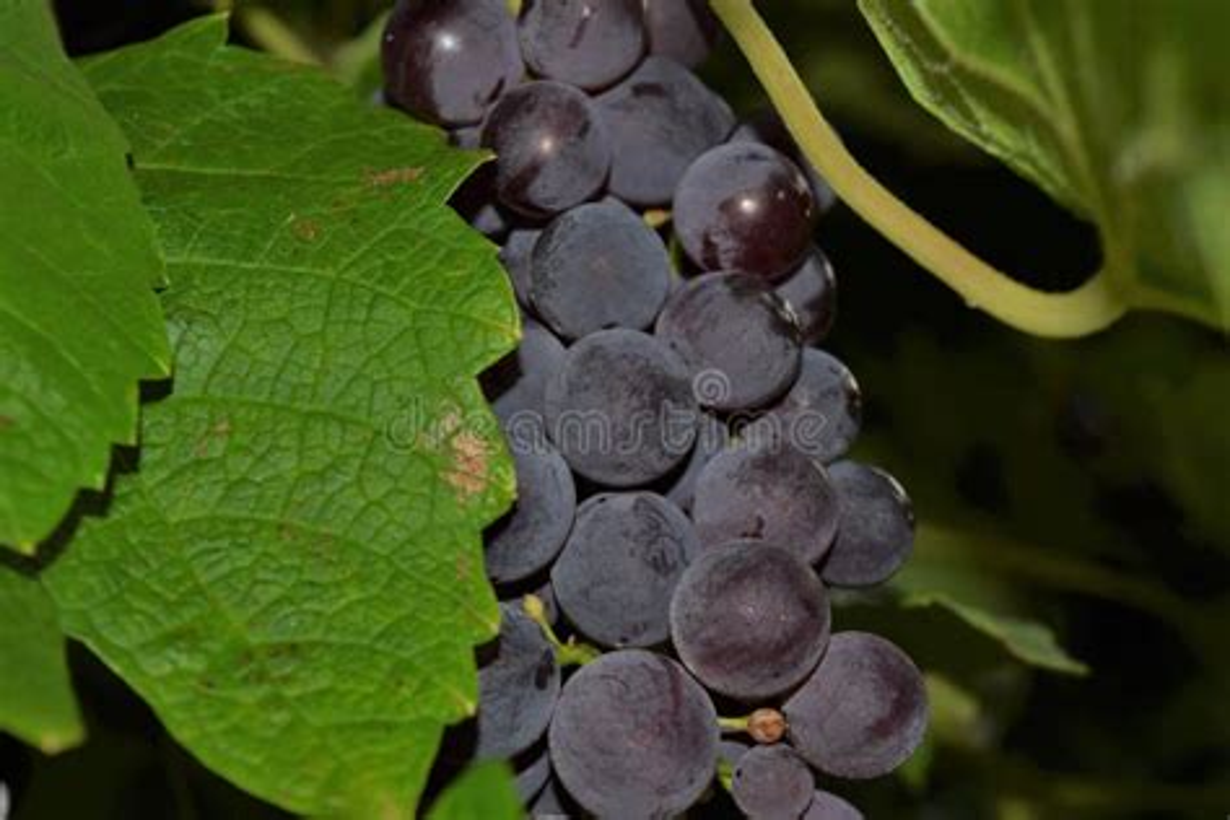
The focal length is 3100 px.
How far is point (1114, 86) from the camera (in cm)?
30.4
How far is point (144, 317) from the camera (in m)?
0.309
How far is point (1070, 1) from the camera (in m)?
0.301
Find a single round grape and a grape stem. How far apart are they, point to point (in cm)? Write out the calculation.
Single round grape: at (748, 618), depth ~ 30.8 cm
Grape stem: at (561, 647), depth ~ 31.8 cm
Offset in the image plane ~ 1.9 cm
Depth offset = 31.8 - 30.8 = 1.0 cm
Distance = sqrt(offset in the image plane**2 + depth offset**2) = sqrt(1.9**2 + 1.0**2) = 2.1 cm
